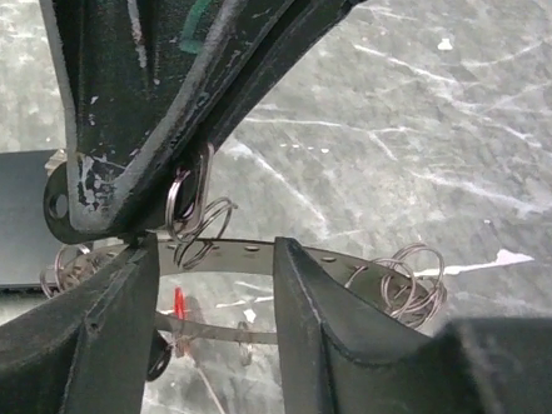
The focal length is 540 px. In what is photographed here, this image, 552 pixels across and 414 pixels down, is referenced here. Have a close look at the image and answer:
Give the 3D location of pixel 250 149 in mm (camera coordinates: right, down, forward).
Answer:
(-19, -42, 392)

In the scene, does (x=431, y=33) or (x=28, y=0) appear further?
(x=28, y=0)

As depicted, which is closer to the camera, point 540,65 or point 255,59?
point 255,59

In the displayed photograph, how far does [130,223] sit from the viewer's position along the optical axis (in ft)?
0.414

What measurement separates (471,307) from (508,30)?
0.232 meters

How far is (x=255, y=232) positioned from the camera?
1.187 ft

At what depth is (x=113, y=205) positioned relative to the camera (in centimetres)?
12.1

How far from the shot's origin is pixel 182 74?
11.3cm

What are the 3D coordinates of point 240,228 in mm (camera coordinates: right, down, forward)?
(-24, 14, 364)

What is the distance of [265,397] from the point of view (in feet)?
1.032

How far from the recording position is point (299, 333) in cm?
8.7

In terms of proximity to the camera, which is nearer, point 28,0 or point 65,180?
point 65,180

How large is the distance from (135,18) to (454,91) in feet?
1.118

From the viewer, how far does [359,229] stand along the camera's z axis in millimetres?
360

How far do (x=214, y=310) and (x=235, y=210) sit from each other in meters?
0.070

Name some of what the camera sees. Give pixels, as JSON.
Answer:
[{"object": "band", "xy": [238, 253]}]

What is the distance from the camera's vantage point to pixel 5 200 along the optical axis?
35.3cm

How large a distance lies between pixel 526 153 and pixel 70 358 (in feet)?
1.220
